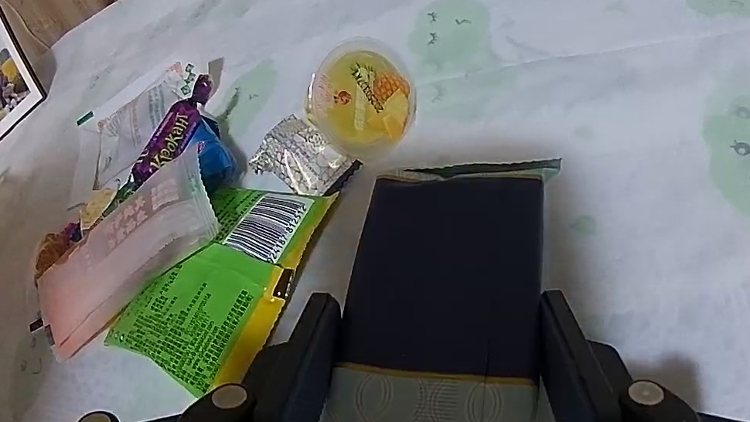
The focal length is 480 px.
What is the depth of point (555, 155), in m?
0.163
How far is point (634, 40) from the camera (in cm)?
19.4
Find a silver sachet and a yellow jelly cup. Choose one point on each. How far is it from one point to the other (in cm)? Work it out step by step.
Silver sachet: pixel (302, 153), depth ≈ 18.9 cm
Yellow jelly cup: pixel (363, 97), depth ≈ 18.1 cm
Offset in the image plane ≈ 3.4 cm
Depth offset = 18.9 - 18.1 = 0.8 cm
Total distance = sqrt(offset in the image plane^2 + depth offset^2) = sqrt(3.4^2 + 0.8^2) = 3.5 cm
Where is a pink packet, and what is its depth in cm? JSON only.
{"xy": [128, 253], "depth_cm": 15.2}
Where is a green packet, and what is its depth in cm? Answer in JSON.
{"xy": [207, 299], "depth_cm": 14.4}
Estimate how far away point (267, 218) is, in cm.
16.7
